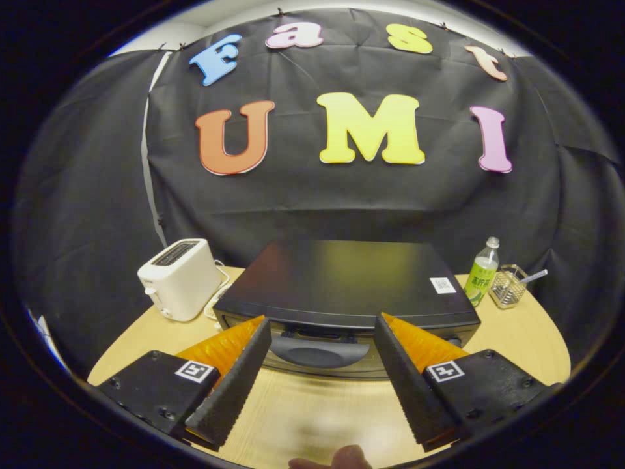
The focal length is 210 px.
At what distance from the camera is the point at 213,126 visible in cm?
63.6

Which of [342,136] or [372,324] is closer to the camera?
[372,324]

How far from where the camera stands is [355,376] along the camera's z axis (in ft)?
0.850

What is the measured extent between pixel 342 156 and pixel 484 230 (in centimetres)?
63.3

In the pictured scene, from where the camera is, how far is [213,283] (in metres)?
0.537

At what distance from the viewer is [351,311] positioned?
21.9 cm

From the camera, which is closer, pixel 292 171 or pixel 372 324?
pixel 372 324

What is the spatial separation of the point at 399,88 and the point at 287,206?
0.648 metres

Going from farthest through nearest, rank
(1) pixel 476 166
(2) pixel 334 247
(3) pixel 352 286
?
(1) pixel 476 166 → (2) pixel 334 247 → (3) pixel 352 286

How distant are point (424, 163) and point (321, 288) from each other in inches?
23.69

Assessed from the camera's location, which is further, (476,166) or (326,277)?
(476,166)

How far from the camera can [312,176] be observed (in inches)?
26.19

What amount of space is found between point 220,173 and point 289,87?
17.48 inches

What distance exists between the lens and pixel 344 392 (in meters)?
0.248

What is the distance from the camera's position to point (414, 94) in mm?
507

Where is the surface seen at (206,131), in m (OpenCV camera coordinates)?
(-0.418, -0.456, 0.643)

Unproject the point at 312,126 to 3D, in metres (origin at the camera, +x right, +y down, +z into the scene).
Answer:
(-0.004, -0.414, 0.612)

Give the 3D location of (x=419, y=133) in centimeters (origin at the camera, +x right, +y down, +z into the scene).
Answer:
(35.5, -39.8, 56.2)

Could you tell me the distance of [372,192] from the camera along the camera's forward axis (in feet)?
2.146

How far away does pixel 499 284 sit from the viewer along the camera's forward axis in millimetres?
382

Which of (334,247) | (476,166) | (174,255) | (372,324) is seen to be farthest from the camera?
(476,166)

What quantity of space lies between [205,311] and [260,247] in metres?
0.363

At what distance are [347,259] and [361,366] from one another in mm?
194
